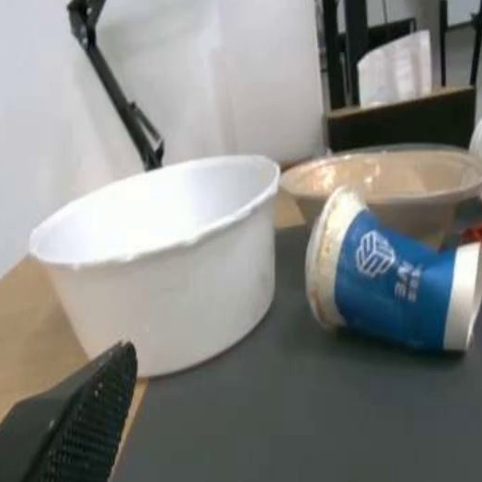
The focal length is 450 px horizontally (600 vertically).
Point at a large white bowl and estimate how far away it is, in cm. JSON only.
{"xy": [160, 259], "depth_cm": 32.1}
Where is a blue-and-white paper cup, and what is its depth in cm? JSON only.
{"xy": [393, 289], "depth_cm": 30.9}
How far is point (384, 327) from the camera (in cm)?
32.7
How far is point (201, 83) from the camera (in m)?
0.785
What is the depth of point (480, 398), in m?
0.284
